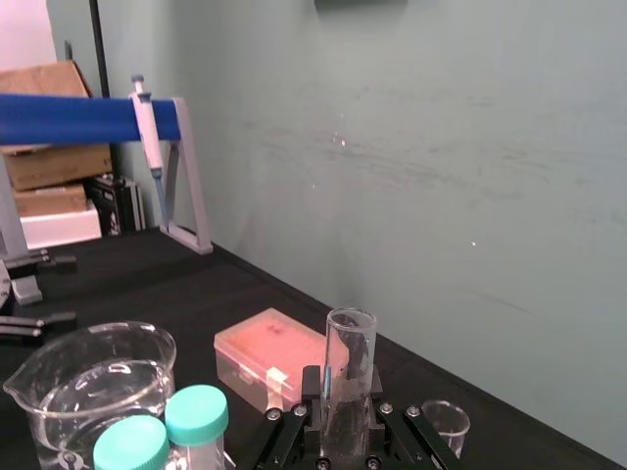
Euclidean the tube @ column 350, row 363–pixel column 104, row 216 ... 183 centimeters
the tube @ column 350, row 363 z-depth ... 14 centimeters
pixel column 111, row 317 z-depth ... 52 centimeters
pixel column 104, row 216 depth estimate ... 170 centimeters
